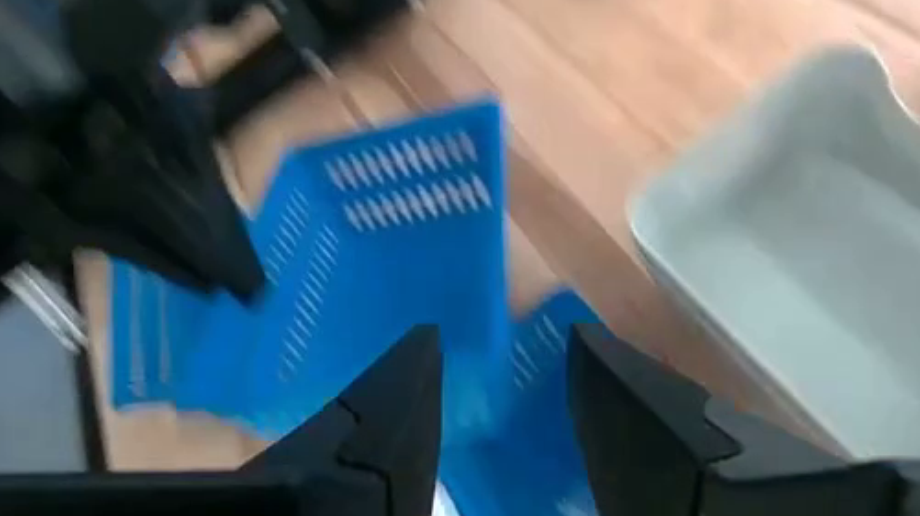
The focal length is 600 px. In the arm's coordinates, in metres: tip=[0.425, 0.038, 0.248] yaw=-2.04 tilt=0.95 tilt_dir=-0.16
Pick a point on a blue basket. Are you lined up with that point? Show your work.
Blue basket: pixel (511, 474)
Going straight down, the gripper lands at: (660, 505)
Offset right in the image ≈ -0.080 m
Offset up in the image ≈ 0.020 m
Image right, in the arm's axes = (cos(yaw), sin(yaw)) = (cos(-2.04), sin(-2.04)) = (-0.452, -0.892)
Image up, in the arm's axes = (-sin(yaw), cos(yaw)) = (0.892, -0.452)
Move = offset right · image right + offset up · image up = -0.080 · (-0.452, -0.892) + 0.020 · (0.892, -0.452) = (0.054, 0.062) m
Goal = tip + move = (0.425, 0.038) + (0.054, 0.062) = (0.479, 0.100) m
Distance to move = √(0.054² + 0.062²) = 0.082 m
Lined up (within 0.02 m)? 0.082 ≥ 0.02, so no
